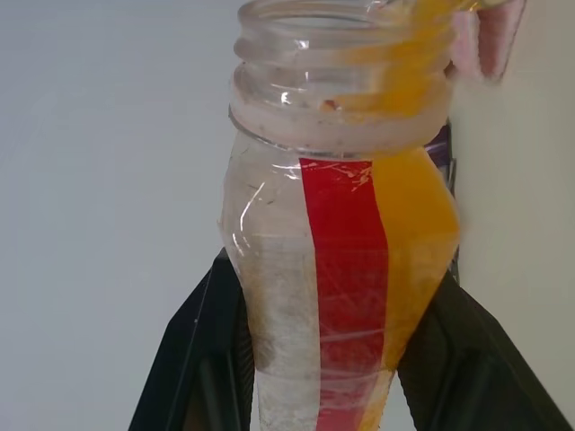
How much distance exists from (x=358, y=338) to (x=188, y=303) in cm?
3.2

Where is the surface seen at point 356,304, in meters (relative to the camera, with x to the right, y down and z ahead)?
(0.012, 0.016, 0.062)

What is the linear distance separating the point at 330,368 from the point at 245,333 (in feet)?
0.063

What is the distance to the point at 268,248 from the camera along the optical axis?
2.37 inches

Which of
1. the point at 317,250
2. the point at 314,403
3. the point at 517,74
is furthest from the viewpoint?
the point at 517,74

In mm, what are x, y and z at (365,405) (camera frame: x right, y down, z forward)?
(18, 45, 83)

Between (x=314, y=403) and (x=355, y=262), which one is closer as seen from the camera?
(x=355, y=262)

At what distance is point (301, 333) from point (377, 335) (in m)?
0.014

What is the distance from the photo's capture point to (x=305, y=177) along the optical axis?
0.211 ft

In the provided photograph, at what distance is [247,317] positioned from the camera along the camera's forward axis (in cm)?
7.0

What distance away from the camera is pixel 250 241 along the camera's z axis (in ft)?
0.201

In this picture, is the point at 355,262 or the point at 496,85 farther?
the point at 496,85

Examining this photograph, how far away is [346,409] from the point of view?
0.083 meters

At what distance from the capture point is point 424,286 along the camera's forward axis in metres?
0.062

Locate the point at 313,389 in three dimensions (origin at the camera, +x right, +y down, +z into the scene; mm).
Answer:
(5, 38, 77)

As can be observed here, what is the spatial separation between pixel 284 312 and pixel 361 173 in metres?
0.029

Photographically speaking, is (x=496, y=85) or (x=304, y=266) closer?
(x=304, y=266)

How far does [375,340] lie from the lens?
6.7 cm

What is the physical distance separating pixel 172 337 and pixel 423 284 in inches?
1.74

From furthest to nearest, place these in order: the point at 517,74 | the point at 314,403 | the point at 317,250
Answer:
the point at 517,74 → the point at 314,403 → the point at 317,250

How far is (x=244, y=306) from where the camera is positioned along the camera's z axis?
0.069 m

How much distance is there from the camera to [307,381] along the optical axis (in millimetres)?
76
